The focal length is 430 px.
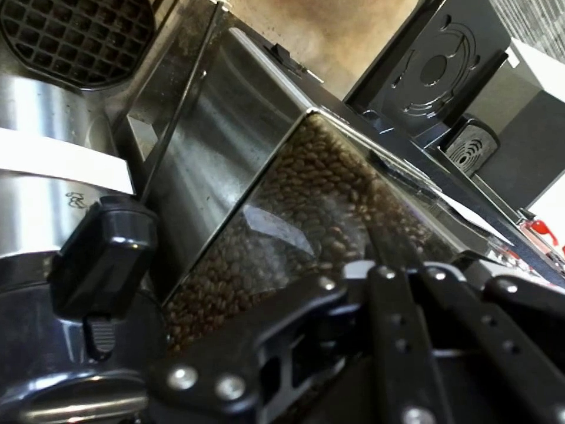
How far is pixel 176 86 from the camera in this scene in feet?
1.668

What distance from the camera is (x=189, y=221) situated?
354 millimetres

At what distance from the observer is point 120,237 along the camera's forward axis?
208 mm

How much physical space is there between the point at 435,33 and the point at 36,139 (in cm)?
54.8

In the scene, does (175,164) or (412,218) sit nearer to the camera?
(412,218)

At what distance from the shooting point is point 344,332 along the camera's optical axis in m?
0.124

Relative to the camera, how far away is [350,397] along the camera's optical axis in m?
0.081

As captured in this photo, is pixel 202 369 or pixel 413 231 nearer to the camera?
pixel 202 369

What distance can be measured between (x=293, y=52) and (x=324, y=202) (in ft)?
1.189

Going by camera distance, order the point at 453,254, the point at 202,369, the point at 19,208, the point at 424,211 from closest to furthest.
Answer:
the point at 202,369, the point at 453,254, the point at 424,211, the point at 19,208

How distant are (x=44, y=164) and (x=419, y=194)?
24.3 centimetres

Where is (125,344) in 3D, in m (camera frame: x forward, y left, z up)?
(0.227, 0.080, -0.068)

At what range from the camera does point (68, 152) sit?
314mm

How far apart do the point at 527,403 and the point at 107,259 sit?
187 mm

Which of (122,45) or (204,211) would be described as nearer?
(204,211)

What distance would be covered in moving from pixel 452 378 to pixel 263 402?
1.56 inches

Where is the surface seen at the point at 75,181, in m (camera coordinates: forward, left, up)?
(0.299, 0.138, 0.020)

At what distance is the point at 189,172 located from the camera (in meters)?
0.374

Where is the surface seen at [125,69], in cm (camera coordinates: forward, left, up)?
(38.7, 13.7, 12.5)

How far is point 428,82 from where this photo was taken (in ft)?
2.252

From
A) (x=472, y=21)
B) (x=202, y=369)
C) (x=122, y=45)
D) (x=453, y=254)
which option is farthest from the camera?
(x=472, y=21)

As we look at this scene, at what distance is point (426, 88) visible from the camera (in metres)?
0.695

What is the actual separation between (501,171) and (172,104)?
699 millimetres
